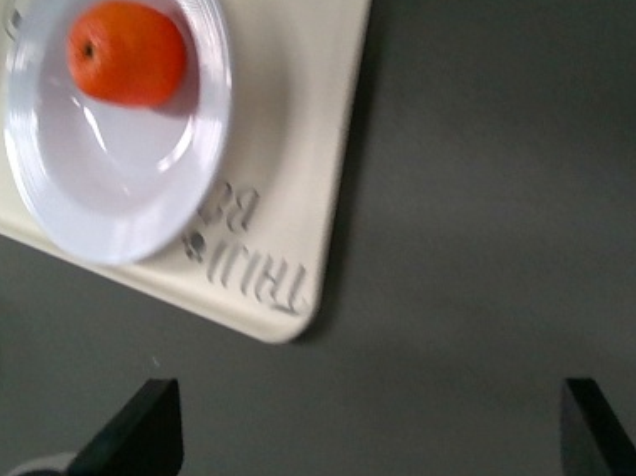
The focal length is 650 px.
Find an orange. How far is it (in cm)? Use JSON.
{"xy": [125, 52], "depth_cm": 39.8}
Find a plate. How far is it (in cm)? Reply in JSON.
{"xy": [111, 188], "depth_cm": 47.2}
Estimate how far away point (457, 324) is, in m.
0.345
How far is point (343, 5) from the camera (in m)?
0.381
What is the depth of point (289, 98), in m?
0.398
